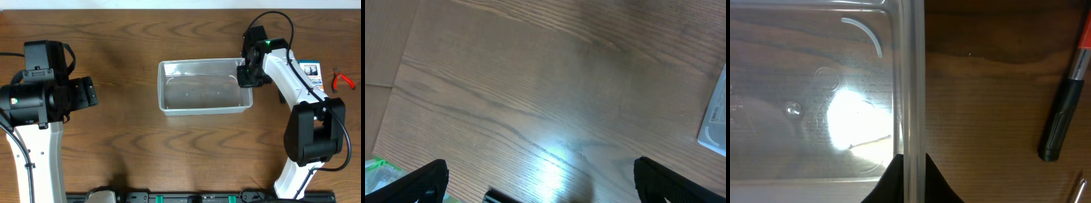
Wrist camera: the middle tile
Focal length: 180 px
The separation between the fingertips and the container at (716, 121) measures 0.397 meters.
